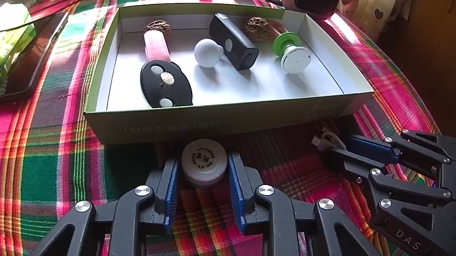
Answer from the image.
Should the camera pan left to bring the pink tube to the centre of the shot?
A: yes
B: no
A
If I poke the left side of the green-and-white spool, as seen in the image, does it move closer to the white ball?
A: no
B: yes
A
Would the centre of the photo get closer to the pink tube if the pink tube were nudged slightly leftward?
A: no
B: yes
A
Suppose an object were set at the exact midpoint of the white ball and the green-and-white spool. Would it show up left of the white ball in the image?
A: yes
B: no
B
